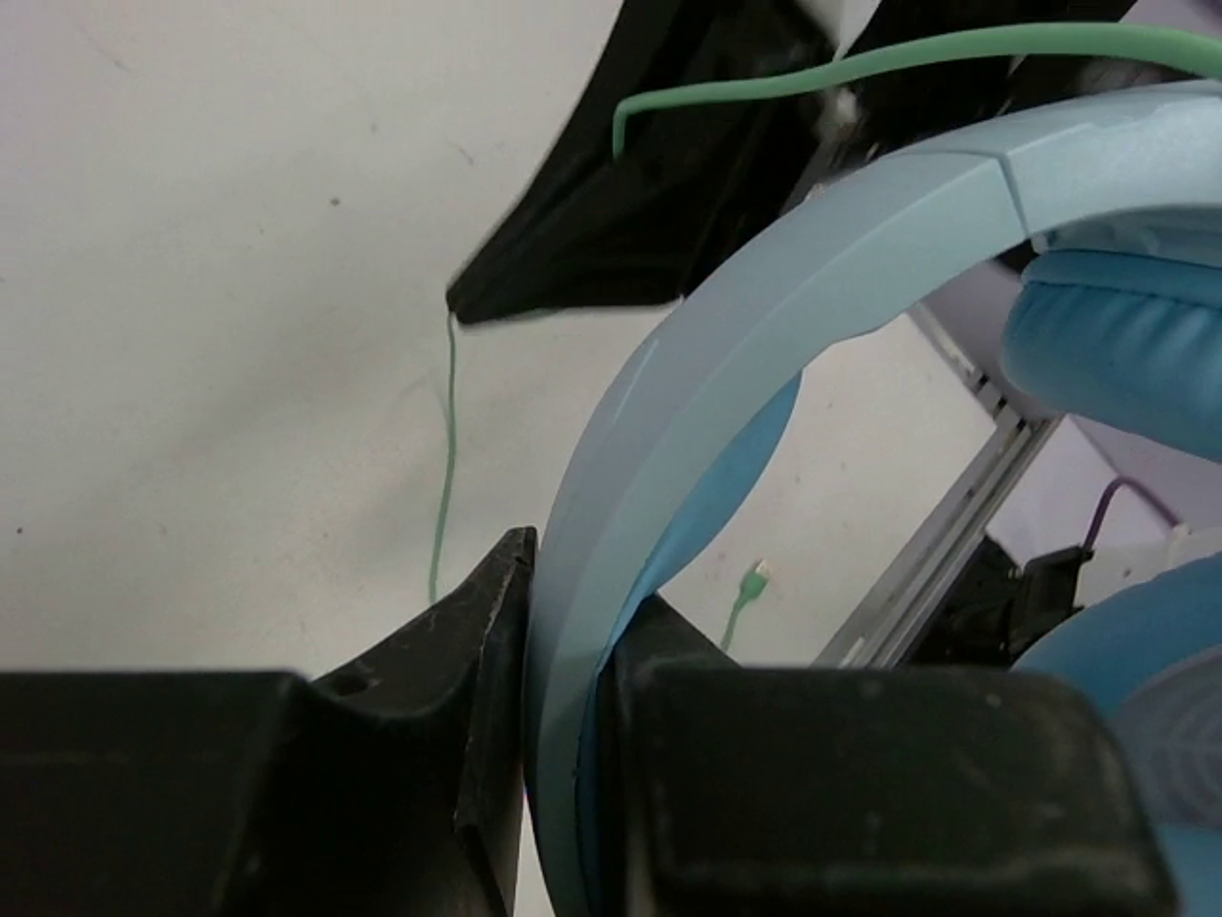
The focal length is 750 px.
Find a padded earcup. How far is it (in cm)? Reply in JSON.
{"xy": [1114, 335], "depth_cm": 10.2}
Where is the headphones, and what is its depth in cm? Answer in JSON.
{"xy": [1110, 180], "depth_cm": 7.7}
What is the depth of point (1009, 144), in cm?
7.7
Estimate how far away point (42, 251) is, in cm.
44.4
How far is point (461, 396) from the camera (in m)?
0.52
